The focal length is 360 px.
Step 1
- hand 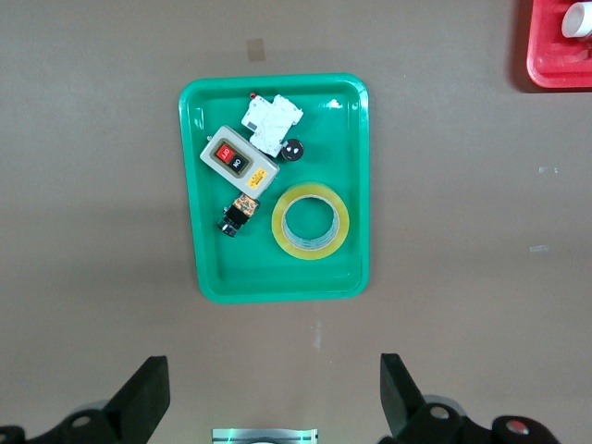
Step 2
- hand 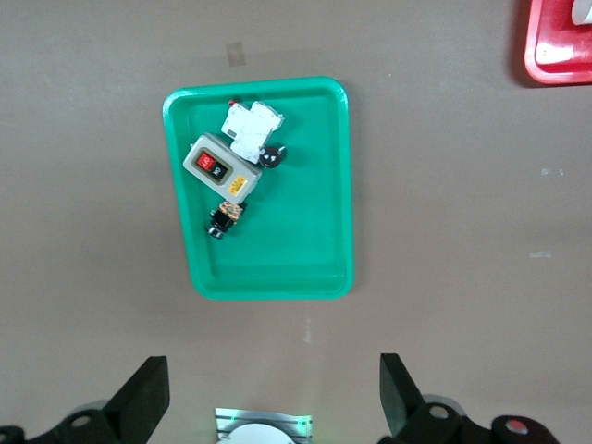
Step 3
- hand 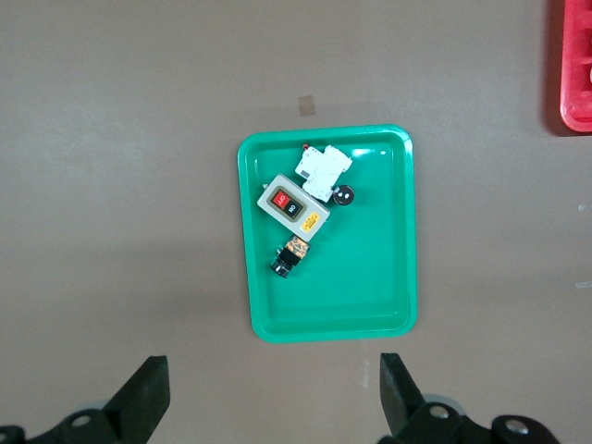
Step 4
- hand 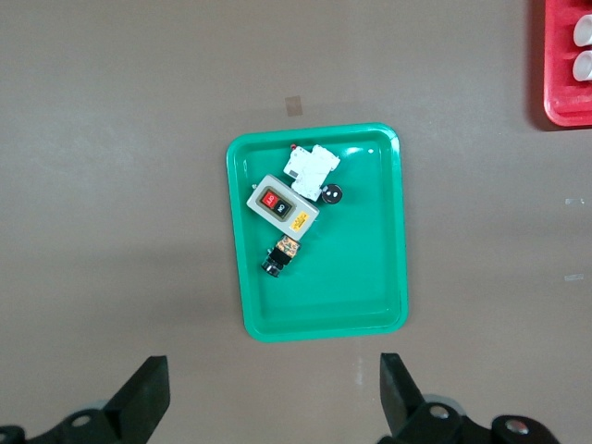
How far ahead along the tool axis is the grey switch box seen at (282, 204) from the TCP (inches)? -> approx. 14.6 in
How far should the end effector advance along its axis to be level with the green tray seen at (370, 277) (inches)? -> approx. 16.7 in
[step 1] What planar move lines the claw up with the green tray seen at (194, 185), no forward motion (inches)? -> left 5.5 in / up 3.5 in
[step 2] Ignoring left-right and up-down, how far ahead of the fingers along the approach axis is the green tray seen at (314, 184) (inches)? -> approx. 15.4 in
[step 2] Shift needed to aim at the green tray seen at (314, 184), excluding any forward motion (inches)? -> right 1.3 in / up 3.6 in
